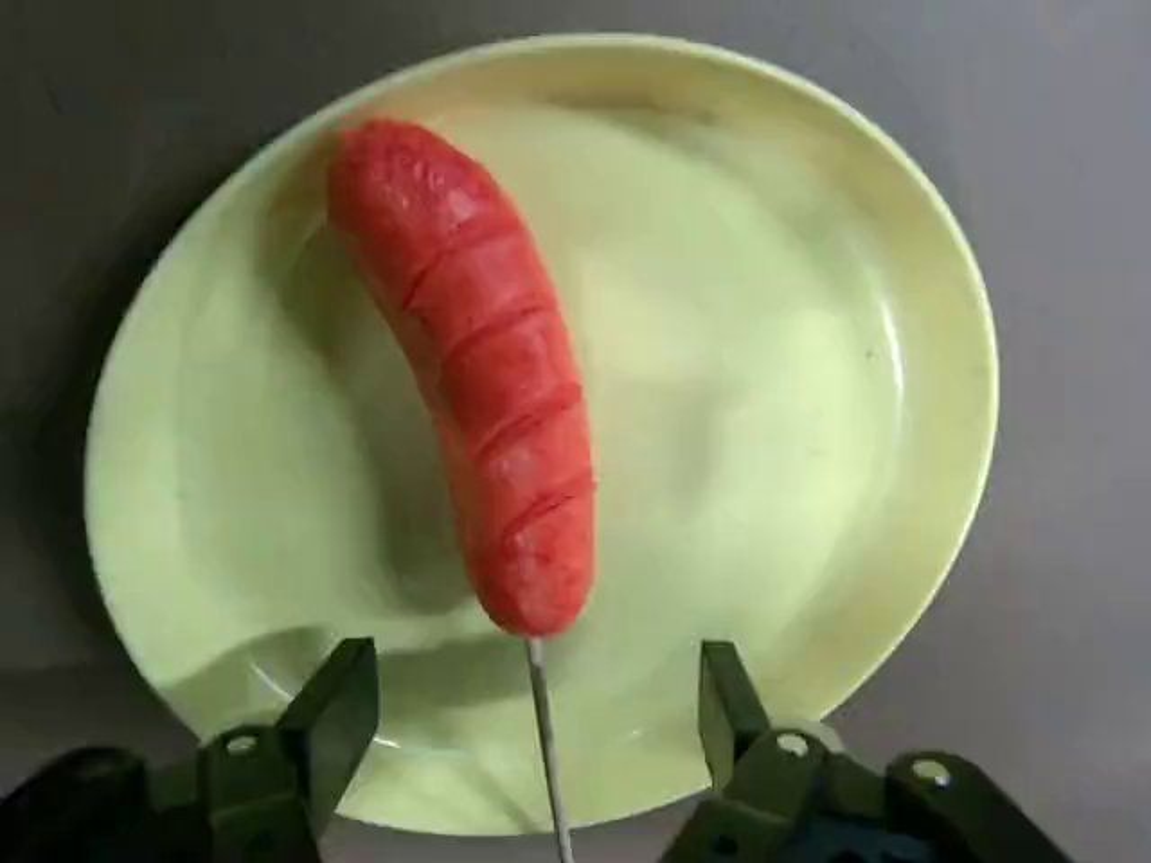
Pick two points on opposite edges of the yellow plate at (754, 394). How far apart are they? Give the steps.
Real size ≈ 18.2 cm
Edges: (131, 658), (948, 210)
Size in the image = √((948 - 131)² + (658 - 210)²) = 932 px
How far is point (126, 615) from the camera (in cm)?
13.7
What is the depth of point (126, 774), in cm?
9.8
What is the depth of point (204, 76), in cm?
11.2
